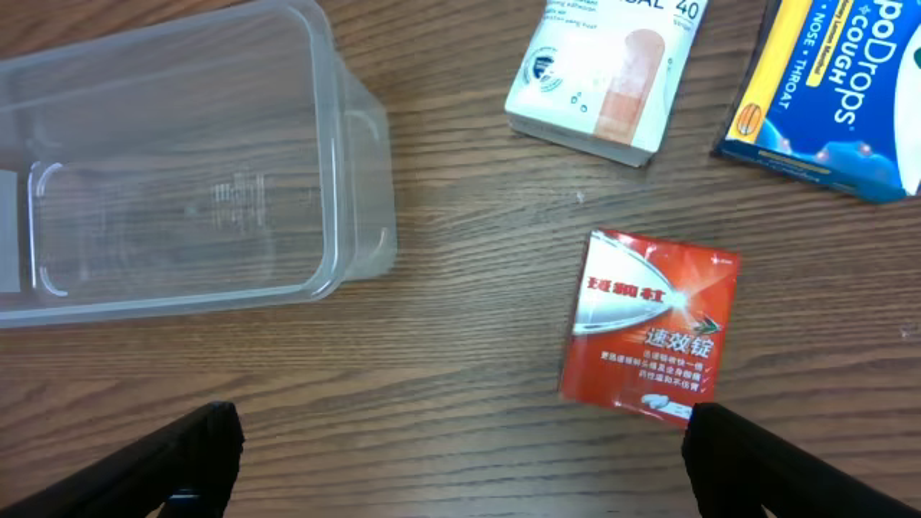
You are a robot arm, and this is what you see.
Q: Guess how far the white Hansaplast box @ column 590, row 101 is from the lens. Give it in cm.
A: 22.9cm
Q: How far is the red box @ column 656, row 288 displaced sideways from the gripper fingers (cm)?
A: right: 9.6cm
Q: Distance from the jaw tips to the red box @ column 656, row 288 along the approach axis (cm)?
A: 12.8cm
Q: up/down in my cam frame to face the white Hansaplast box @ column 590, row 101
A: up
